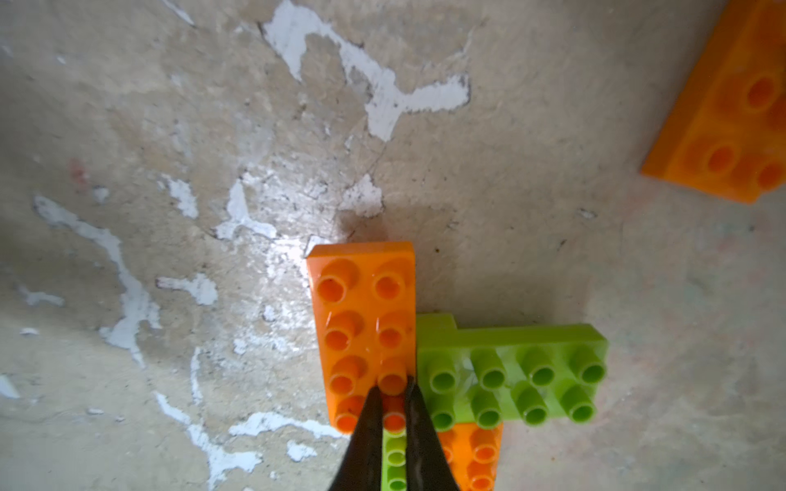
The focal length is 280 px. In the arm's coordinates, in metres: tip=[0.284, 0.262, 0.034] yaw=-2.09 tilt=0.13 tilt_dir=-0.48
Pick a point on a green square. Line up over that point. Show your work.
Green square: at (495, 375)
Where the gripper would land: (393, 402)
Gap right in the image ~ 0.033 m
Gap up in the image ~ 0.012 m
Image right, in the arm's axes = (cos(yaw), sin(yaw)) = (cos(-2.09), sin(-2.09)) = (-0.496, -0.868)
Image up, in the arm's axes = (-sin(yaw), cos(yaw)) = (0.868, -0.496)
Move = gap right * image right + gap up * image up = 0.033 * (-0.496, -0.868) + 0.012 * (0.868, -0.496) = (-0.006, -0.035) m
Target = tip + move = (0.284, 0.262) + (-0.006, -0.035) = (0.278, 0.227) m
Length of the move = sqrt((-0.006)**2 + (-0.035)**2) = 0.036 m
Already lined up (within 0.02 m)? 0.036 >= 0.02, so no
